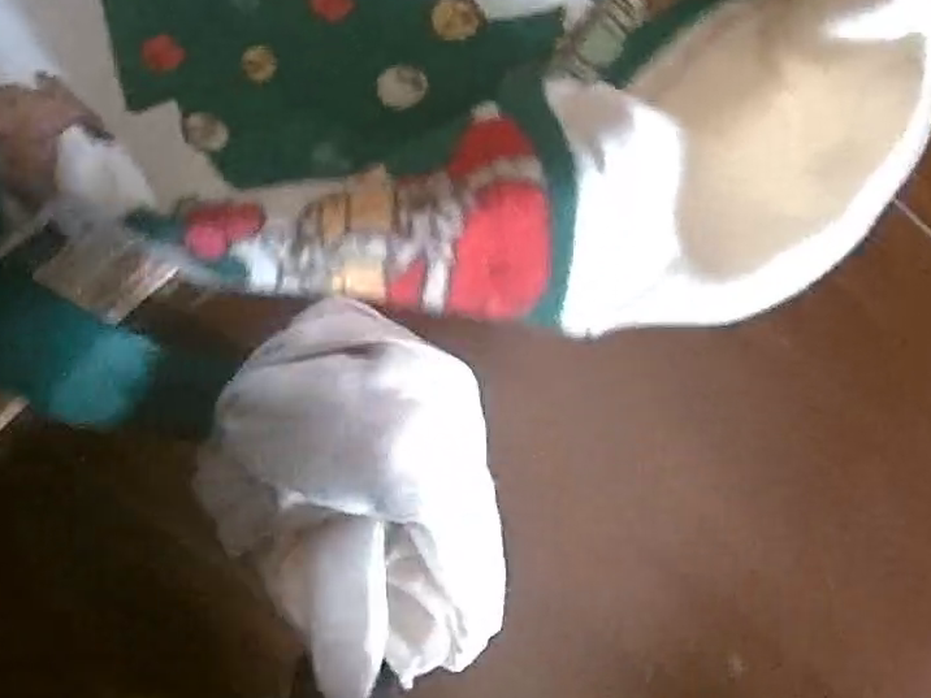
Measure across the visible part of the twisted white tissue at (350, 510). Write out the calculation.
Real span ~ 3.4 cm
Edges: (255, 570), (485, 425)
Apparent span = sqrt((485 - 255)**2 + (570 - 425)**2) = 272 px
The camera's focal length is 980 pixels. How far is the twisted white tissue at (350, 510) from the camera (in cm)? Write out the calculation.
Distance = focal length * real span / apparent span = 980 * 3.4 / 272 = 12.2 cm
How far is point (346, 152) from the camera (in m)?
0.128
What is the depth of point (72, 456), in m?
0.177
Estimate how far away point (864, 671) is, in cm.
19.4
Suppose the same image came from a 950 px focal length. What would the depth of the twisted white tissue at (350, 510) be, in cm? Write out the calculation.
Distance = focal length * real span / apparent span = 950 * 3.4 / 272 = 11.9 cm
